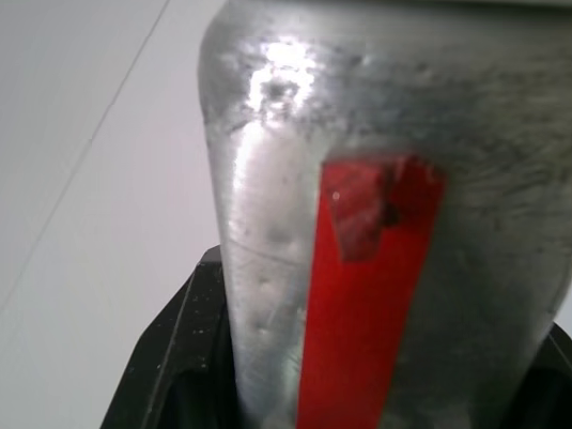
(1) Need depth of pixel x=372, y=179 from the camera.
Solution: 0.053 meters or so.
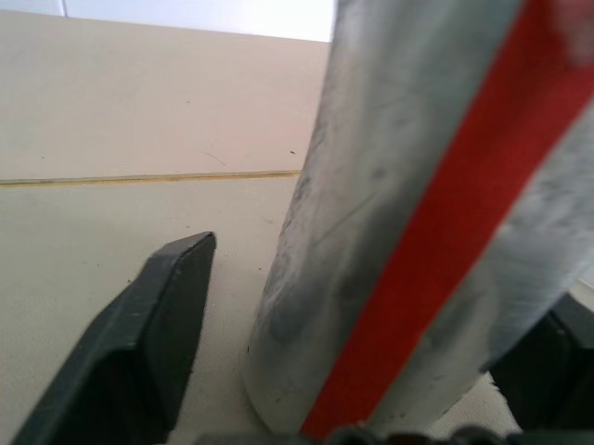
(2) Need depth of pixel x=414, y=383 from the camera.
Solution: 0.064 meters or so.
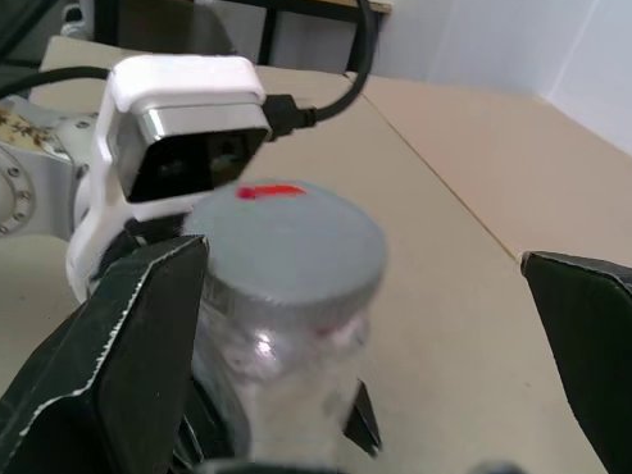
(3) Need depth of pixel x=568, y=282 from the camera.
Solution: 0.085 meters or so.
